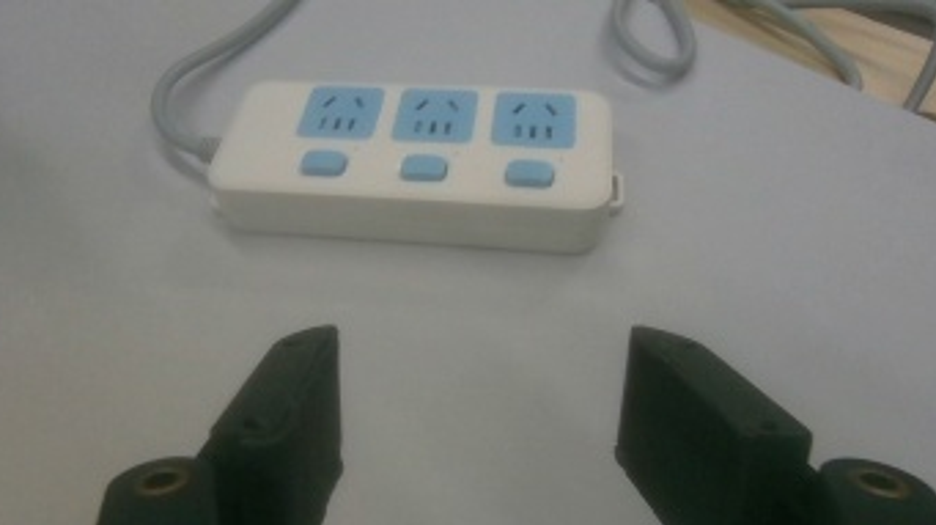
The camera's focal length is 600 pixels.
Prompt: What is the longest measurement of the power strip seen at (x=457, y=166), in inches? No need to be exact. Leave out the unit.
Response: 7

Prompt: How far back from the lens is the power strip seen at (x=457, y=166), in inches? No need to be exact. Leave out the unit.
Response: 10

